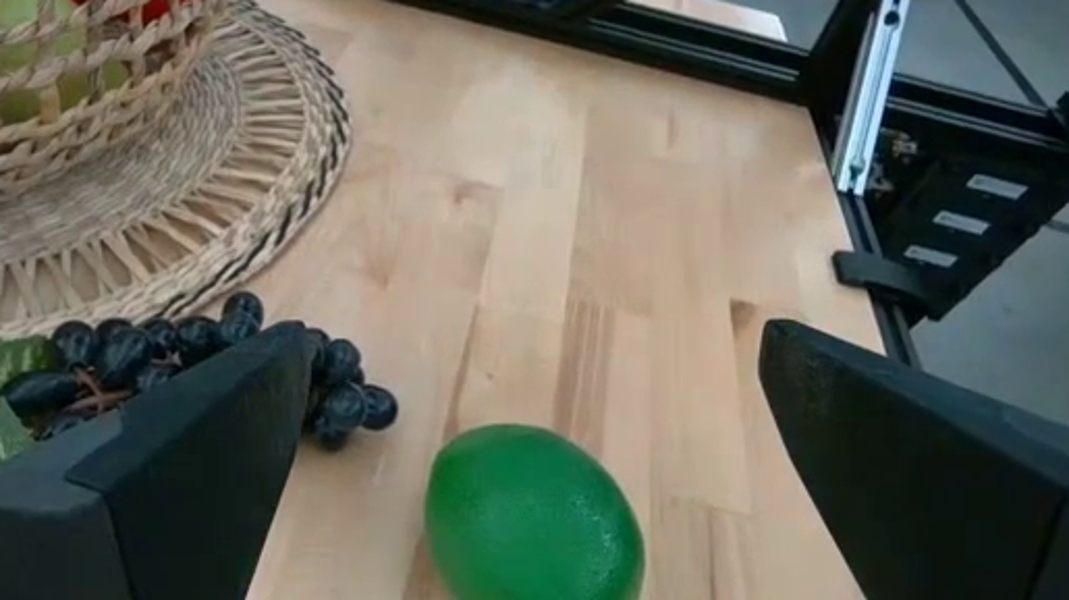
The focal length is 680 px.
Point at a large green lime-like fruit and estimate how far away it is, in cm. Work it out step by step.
Pixel: (534, 534)
Endpoints: (426, 514), (632, 514)
Size in the image = 632 - 426 = 206 px
Real size ≈ 7.0 cm
Depth = focal length * real size / size in the image = 680 * 7.0 / 206 = 23.1 cm
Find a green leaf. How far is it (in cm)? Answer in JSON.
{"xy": [3, 439], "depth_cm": 21.1}
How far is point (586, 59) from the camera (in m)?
0.550
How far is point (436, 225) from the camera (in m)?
0.386
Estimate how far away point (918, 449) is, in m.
0.073
